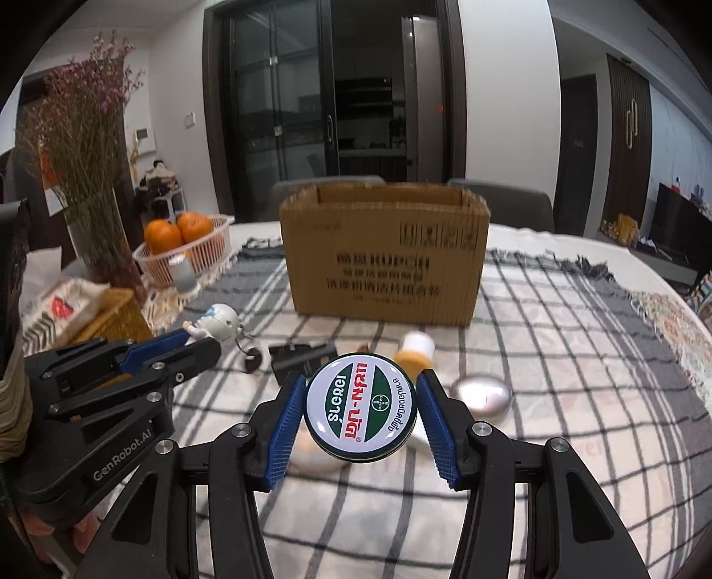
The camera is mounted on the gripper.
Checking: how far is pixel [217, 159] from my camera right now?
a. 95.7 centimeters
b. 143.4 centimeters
b. 143.4 centimeters

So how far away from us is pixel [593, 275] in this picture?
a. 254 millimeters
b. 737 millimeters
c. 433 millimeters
c. 433 millimeters

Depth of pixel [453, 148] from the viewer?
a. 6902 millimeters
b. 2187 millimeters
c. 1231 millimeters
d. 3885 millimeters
c. 1231 millimeters

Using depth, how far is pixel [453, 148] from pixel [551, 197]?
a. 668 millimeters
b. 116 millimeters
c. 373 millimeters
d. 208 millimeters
a. 668 millimeters

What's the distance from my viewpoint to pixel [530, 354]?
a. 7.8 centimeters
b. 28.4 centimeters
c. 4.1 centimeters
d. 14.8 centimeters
b. 28.4 centimeters

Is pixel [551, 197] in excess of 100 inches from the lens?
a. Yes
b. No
b. No

